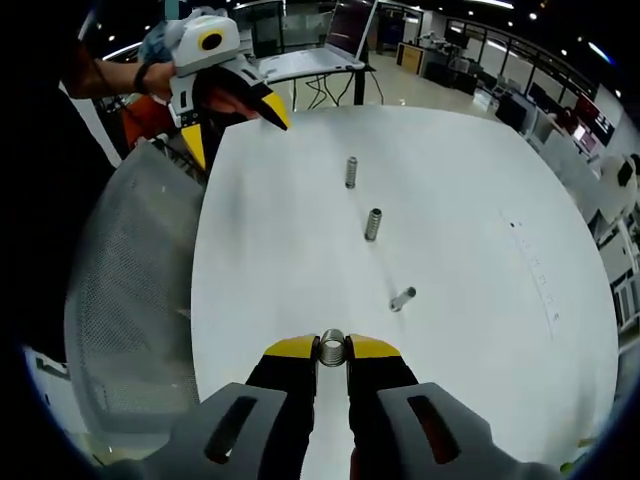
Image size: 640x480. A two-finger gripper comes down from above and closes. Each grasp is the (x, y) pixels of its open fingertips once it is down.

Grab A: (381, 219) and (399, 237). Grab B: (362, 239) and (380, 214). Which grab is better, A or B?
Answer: B

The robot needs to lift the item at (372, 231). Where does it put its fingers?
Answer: [[358, 223], [386, 231]]

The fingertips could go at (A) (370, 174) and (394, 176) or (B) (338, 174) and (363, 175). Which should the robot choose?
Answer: B

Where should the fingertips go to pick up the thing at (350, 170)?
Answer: [[339, 173], [362, 176]]

